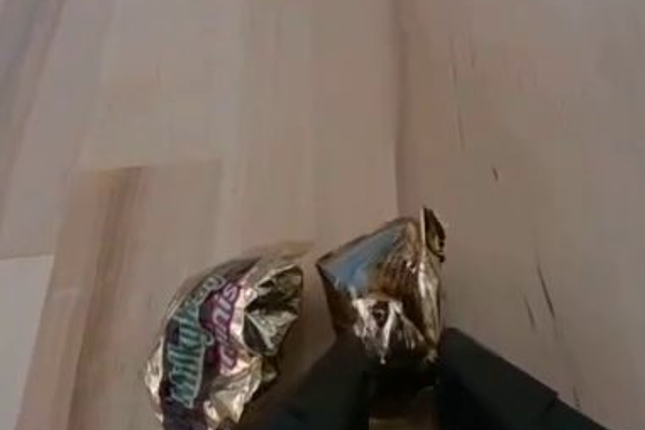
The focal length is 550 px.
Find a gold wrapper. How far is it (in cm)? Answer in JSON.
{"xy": [234, 307], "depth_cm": 10.9}
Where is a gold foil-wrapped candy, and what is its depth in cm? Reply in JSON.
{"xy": [381, 271], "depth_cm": 10.0}
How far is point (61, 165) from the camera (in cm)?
16.0
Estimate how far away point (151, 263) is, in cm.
14.1
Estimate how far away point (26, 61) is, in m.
0.182
